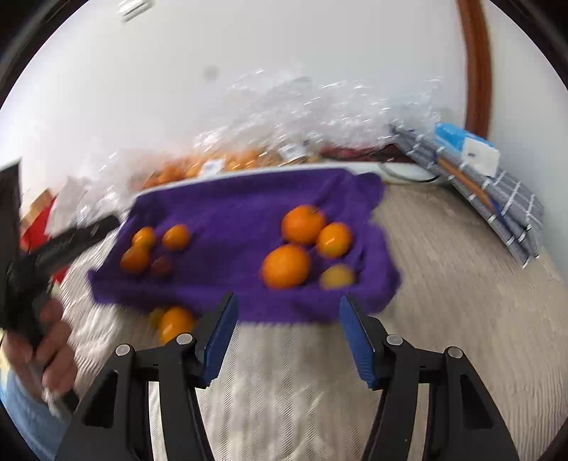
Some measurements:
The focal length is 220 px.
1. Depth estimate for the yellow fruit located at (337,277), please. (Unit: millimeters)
176
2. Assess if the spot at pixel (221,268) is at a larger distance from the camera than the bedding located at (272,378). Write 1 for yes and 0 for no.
1
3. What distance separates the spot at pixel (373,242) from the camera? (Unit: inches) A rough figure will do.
7
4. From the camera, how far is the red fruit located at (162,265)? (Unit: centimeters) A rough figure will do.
22
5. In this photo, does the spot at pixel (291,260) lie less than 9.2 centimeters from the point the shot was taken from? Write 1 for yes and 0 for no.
0
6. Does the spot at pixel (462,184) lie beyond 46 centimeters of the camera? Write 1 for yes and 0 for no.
0
